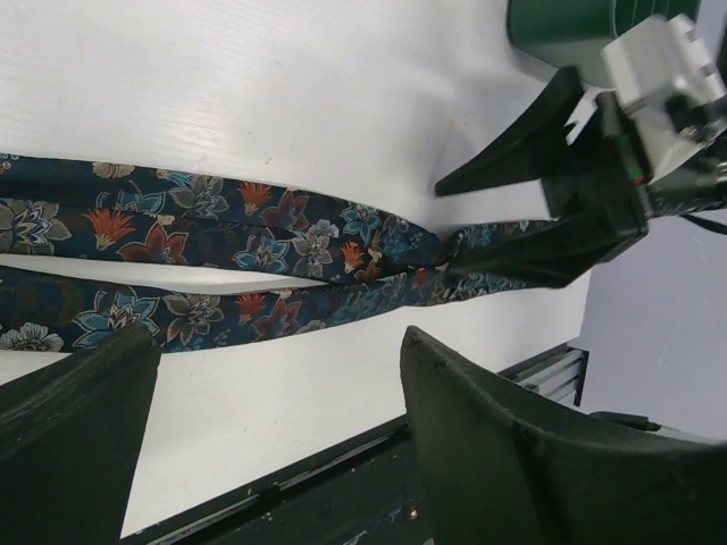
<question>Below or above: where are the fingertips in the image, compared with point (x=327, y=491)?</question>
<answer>above</answer>
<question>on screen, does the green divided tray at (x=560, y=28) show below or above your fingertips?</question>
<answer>above</answer>
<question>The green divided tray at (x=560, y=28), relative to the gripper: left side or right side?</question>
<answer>right</answer>
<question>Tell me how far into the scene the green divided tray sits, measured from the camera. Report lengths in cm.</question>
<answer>39.3 centimeters</answer>
